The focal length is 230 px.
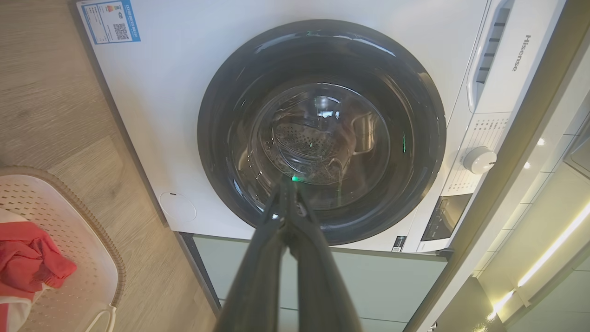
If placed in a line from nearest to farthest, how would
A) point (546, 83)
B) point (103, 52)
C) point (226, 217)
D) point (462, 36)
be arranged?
point (462, 36) → point (546, 83) → point (103, 52) → point (226, 217)

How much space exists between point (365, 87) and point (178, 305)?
0.941 meters

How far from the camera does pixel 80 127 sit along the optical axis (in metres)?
0.440

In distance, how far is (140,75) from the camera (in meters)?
0.439

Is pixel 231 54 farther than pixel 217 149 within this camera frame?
No

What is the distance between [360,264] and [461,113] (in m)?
0.493

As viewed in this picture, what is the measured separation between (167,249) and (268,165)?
0.497 metres

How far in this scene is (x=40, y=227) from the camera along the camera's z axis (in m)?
0.340

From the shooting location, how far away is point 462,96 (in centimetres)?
40.2

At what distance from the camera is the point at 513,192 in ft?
1.659

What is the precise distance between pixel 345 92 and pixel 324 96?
0.041 meters

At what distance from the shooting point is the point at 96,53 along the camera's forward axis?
1.409 feet

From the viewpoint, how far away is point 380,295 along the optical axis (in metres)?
0.779

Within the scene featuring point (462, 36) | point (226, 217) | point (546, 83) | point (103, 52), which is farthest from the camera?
point (226, 217)

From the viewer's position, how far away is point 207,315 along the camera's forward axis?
1.053 m

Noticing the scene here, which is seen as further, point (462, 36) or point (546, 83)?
point (546, 83)

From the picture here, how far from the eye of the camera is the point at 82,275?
0.376 m

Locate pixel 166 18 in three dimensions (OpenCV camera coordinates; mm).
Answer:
(-222, -254, 374)

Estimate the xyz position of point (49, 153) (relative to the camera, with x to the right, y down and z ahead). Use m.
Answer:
(-0.446, -0.022, 0.388)

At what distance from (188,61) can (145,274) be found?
60.4 cm

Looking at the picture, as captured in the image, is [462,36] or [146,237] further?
[146,237]

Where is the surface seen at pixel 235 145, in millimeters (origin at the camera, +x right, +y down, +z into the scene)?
(-122, -42, 469)

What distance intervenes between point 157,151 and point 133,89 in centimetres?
14.9
